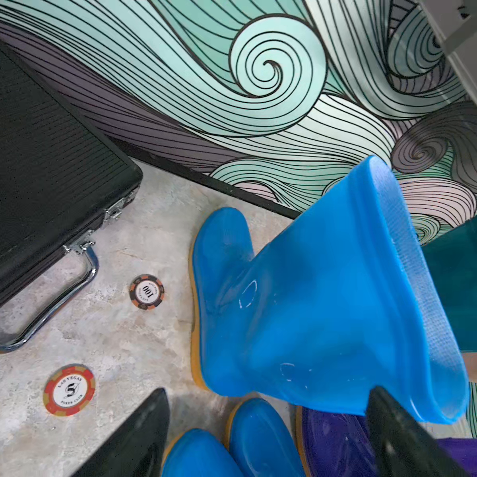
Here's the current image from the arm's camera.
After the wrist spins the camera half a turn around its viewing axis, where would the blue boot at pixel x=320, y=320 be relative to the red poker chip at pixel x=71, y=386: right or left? left
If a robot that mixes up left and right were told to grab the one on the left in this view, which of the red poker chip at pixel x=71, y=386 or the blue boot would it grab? the blue boot
